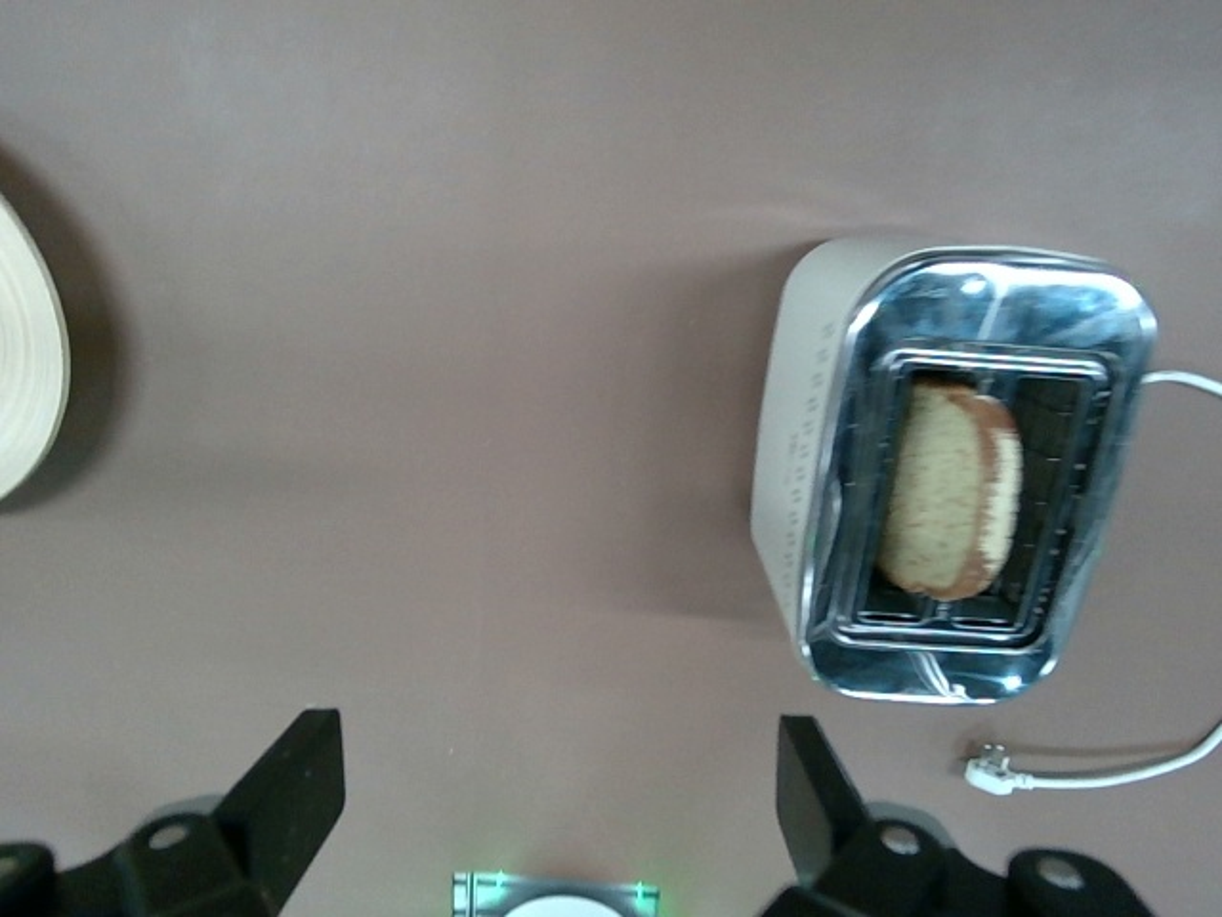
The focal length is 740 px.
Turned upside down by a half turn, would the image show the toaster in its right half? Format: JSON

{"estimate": "no"}

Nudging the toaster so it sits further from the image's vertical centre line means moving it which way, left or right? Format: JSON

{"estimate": "right"}

